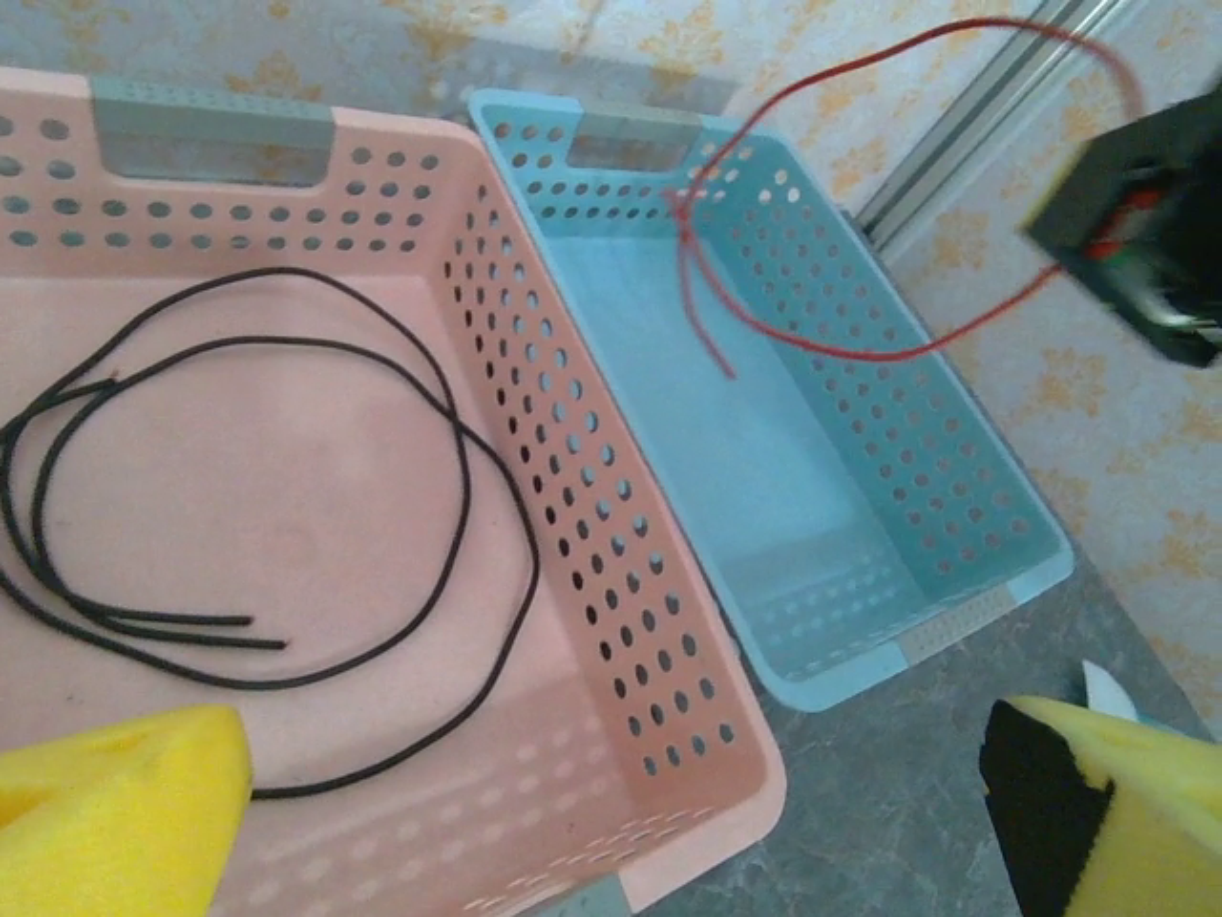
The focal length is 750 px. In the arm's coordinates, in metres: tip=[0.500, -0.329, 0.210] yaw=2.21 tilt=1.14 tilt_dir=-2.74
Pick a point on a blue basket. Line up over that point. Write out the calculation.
Blue basket: pixel (860, 514)
Going straight down, the gripper lands at: (341, 895)
Gap right in the picture ≈ 0.243 m
Gap up in the picture ≈ 0.198 m
Picture right, in the arm's axes = (cos(yaw), sin(yaw)) = (cos(2.21), sin(2.21)) = (-0.597, 0.803)
Picture up, in the arm's axes = (-sin(yaw), cos(yaw)) = (-0.803, -0.597)
Move = gap right × picture right + gap up × picture up = 0.243 × (-0.597, 0.803) + 0.198 × (-0.803, -0.597) = (-0.304, 0.077) m
Target = tip + move = (0.500, -0.329) + (-0.304, 0.077) = (0.196, -0.252) m
Length of the move = √((-0.304)² + 0.077²) = 0.314 m
Already lined up (within 0.02 m)? 0.314 ≥ 0.02, so no
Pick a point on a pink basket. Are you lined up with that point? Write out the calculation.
Pink basket: pixel (621, 755)
Going straight down, the gripper lands at: (341, 895)
Gap right in the picture ≈ 0.093 m
Gap up in the picture ≈ 0.051 m
Picture right, in the arm's axes = (cos(yaw), sin(yaw)) = (cos(2.21), sin(2.21)) = (-0.597, 0.803)
Picture up, in the arm's axes = (-sin(yaw), cos(yaw)) = (-0.803, -0.597)
Move = gap right × picture right + gap up × picture up = 0.093 × (-0.597, 0.803) + 0.051 × (-0.803, -0.597) = (-0.096, 0.044) m
Target = tip + move = (0.500, -0.329) + (-0.096, 0.044) = (0.404, -0.285) m
Length of the move = √((-0.096)² + 0.044²) = 0.106 m
Lined up (within 0.02 m)? 0.106 ≥ 0.02, so no
